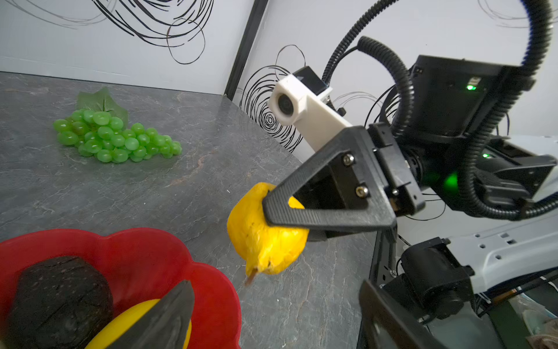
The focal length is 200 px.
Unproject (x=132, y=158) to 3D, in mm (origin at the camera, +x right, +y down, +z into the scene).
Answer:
(-241, -29, 323)

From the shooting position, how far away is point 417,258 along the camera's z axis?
1.012 feet

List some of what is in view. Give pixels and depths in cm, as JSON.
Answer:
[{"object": "yellow pear", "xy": [259, 241], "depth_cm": 10.6}]

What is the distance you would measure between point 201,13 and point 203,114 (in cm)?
27.2

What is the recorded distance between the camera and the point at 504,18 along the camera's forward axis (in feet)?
1.37

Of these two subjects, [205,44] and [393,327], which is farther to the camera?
[205,44]

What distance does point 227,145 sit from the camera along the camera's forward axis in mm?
517

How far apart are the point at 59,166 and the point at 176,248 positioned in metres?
0.22

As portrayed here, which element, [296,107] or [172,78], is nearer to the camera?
[296,107]

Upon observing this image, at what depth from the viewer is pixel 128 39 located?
478mm

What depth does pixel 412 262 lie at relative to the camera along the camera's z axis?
312mm

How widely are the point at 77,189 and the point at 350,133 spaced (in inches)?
13.53

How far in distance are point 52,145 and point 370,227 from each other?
0.43 meters

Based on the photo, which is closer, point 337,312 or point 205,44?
point 337,312

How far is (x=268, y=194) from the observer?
0.11 metres

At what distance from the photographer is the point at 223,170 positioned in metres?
0.43

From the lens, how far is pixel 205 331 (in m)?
0.20

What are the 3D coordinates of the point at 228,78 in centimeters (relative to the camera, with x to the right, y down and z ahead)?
(-19.5, -37.0, 78.1)
